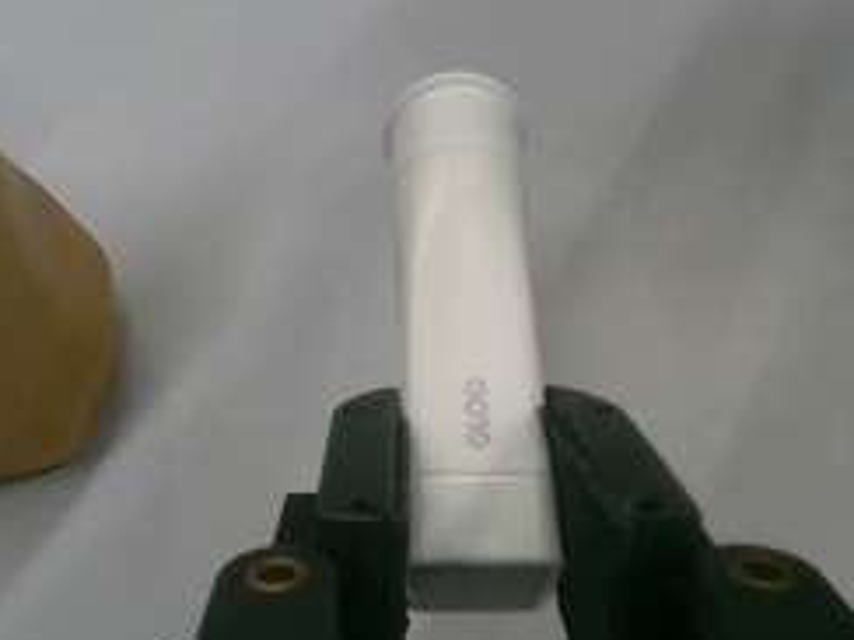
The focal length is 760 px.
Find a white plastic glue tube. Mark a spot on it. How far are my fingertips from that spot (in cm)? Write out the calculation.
Where the fingertips would meet: at (461, 452), depth: about 11.2 cm
White plastic glue tube: at (481, 512), depth: about 8.0 cm
Ahead = object depth - fingertip depth = 8.0 - 11.2 = -3.2 cm
Right of the fingertips: about -0.1 cm
Down from the fingertips: about 0.4 cm
Distance = sqrt(ahead^2 + right^2 + down^2) = sqrt((-3.2)^2 + (-0.1)^2 + 0.4^2) = 3.2 cm
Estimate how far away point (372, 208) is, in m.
0.210
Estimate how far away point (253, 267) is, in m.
0.203
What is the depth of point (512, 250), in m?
0.096
